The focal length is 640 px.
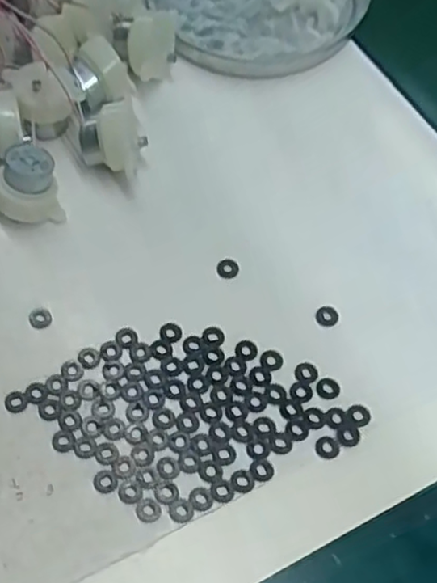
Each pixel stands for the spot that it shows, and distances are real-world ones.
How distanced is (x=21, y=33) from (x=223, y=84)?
0.377ft

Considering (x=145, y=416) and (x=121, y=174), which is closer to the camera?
(x=145, y=416)

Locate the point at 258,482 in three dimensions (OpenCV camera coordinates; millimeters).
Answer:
(18, 84, 278)

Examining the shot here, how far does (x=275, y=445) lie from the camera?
0.289m

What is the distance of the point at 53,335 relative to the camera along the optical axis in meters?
0.301

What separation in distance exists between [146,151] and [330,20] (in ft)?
0.475

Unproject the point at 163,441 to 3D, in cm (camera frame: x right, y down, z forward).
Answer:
(-2.4, 6.7, 28.1)

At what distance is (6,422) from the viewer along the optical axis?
275 millimetres

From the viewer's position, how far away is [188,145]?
0.375m

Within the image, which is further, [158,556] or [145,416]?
[145,416]

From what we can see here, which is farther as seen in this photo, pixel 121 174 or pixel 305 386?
pixel 121 174

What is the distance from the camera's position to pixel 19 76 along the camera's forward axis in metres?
0.351

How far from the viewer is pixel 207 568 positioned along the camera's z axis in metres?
0.255

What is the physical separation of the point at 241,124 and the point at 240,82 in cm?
3.1

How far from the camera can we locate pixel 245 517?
10.56 inches

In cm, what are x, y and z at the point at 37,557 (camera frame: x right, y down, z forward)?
(-7.5, 11.0, 24.5)

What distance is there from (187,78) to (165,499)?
0.804 feet

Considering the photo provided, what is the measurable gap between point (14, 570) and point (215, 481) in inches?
3.75

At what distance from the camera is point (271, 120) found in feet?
1.287

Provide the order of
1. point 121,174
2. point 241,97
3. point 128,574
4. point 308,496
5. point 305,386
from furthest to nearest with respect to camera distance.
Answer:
1. point 241,97
2. point 121,174
3. point 305,386
4. point 308,496
5. point 128,574

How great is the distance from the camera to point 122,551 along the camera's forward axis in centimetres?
25.2

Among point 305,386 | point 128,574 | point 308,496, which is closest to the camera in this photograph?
point 128,574

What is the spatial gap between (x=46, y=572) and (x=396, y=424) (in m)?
0.171
